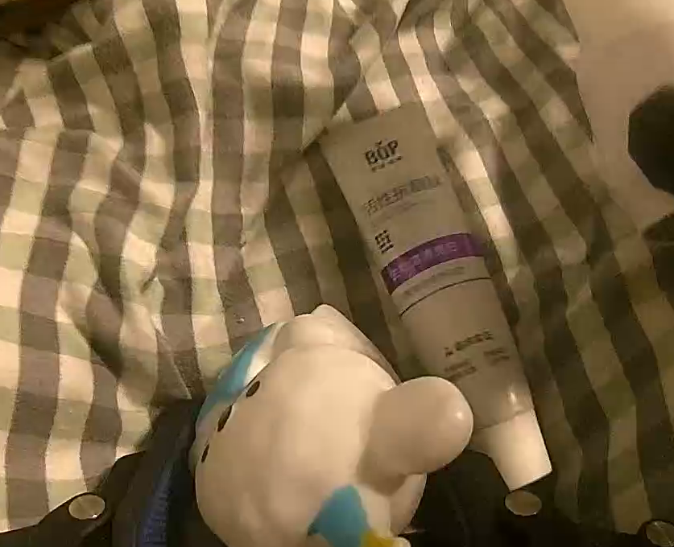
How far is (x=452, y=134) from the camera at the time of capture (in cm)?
13.8

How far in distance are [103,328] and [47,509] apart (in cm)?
4.3

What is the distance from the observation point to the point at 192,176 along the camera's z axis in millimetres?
123

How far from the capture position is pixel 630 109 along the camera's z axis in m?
0.066

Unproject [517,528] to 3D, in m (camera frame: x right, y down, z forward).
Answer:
(0.031, 0.042, 0.071)

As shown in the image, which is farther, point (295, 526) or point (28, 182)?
point (28, 182)

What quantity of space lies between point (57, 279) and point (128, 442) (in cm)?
4.0

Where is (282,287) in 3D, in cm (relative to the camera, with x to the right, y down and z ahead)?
(-1.3, 0.3, 12.1)

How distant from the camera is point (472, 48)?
0.147m

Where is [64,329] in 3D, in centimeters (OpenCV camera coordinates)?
(-5.9, 1.2, 9.6)

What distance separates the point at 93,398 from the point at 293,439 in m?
0.050

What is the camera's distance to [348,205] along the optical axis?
0.130 meters

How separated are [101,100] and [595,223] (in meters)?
0.127

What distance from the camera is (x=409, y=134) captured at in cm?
13.1

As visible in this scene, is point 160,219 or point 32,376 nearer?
point 32,376

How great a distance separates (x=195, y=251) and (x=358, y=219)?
0.043 m

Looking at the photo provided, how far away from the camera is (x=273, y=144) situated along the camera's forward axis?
12.9cm

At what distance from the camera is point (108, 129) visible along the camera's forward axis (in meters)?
0.113

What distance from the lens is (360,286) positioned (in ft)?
0.402

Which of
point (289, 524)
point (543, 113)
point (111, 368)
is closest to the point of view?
point (289, 524)

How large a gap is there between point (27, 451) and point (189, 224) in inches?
2.71

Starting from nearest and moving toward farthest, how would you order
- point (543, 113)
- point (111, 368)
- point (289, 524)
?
point (289, 524) < point (111, 368) < point (543, 113)

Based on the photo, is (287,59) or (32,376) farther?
(287,59)
